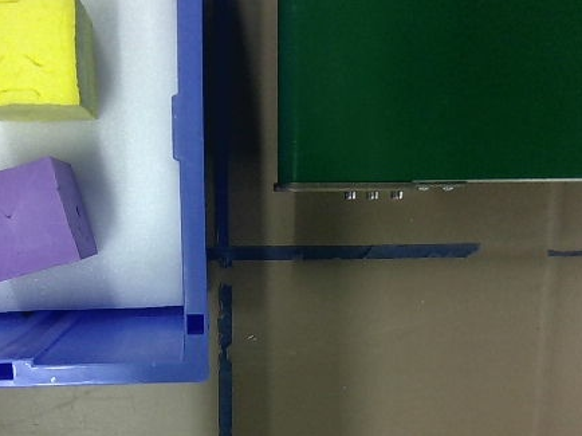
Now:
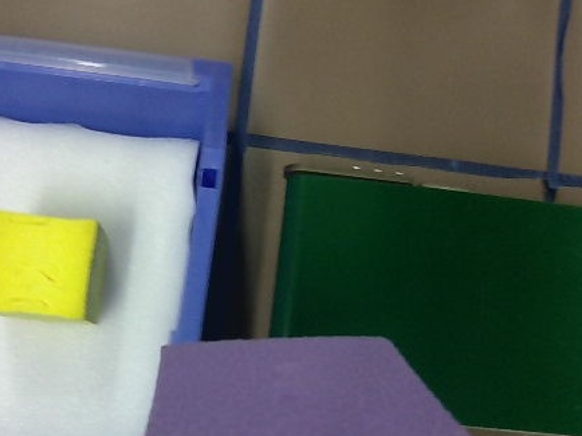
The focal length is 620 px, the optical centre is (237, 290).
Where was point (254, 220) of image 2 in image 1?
out of view
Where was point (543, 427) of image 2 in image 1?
[574, 172]
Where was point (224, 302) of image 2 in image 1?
[229, 84]
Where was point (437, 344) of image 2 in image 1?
[460, 94]
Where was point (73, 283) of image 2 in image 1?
[63, 66]
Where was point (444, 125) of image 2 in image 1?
out of view
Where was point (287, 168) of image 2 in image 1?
out of view
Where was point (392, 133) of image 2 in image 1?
out of view
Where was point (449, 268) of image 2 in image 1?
[472, 7]
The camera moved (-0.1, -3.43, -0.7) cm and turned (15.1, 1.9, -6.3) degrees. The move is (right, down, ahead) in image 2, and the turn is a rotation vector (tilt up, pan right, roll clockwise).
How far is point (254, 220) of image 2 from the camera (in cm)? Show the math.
Same point in image 1: out of view, so can't triangulate
Depth ≈ 44.8 cm
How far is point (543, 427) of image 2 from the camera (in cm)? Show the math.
Same point in image 1: (574, 172)
Lens distortion: small
Corrected for the turn = (574, 172) rotated by (-15.1, -1.9, 6.3) degrees = (547, 373)
Disparity in y = 373 - 427 = -54 px
Pixels from centre = 373 - 290 = 83 px
Depth = (focal length · move down - pixels from centre · move ahead) / disparity = (620 · (-3.43) - 83 · (-0.7)) / (-54) = (-2126.6 - (-58.1)) / (-54) = -2068.5 / (-54) = 38.3 cm
